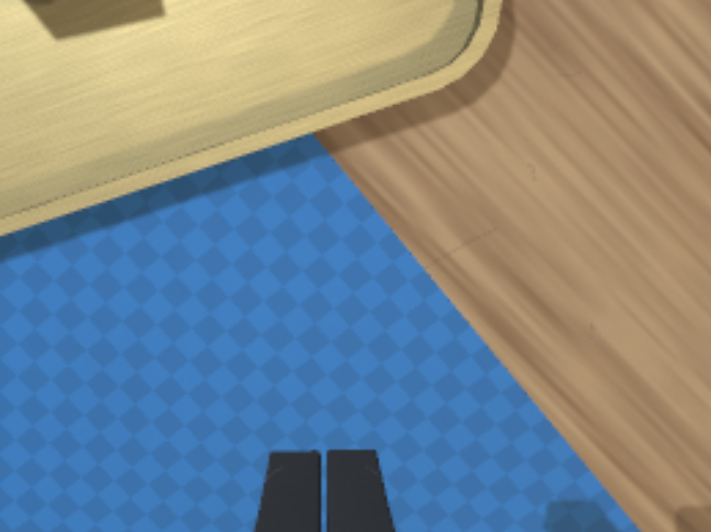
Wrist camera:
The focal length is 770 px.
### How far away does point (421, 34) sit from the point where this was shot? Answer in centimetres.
23.7

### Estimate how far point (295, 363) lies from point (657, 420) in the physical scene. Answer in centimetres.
12.5

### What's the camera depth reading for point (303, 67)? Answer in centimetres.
23.8

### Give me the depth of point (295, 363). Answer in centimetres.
26.5

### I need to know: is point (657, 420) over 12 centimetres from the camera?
Yes.

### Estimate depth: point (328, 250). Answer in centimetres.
25.6

